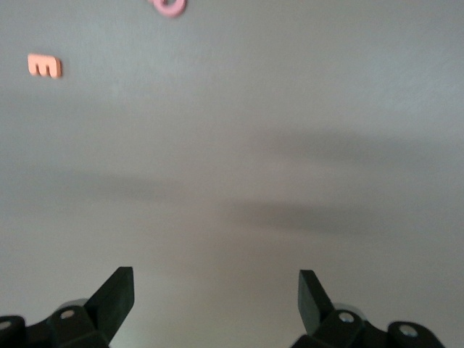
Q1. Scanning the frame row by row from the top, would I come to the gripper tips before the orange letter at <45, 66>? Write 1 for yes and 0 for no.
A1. 0

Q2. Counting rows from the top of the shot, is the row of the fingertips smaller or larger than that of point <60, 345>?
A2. smaller

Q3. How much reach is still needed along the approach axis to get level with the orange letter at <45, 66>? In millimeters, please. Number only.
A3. 157

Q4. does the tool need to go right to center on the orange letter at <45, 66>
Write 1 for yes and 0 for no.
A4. 0

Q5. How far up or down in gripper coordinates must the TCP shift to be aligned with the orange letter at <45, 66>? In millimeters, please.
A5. 171 up

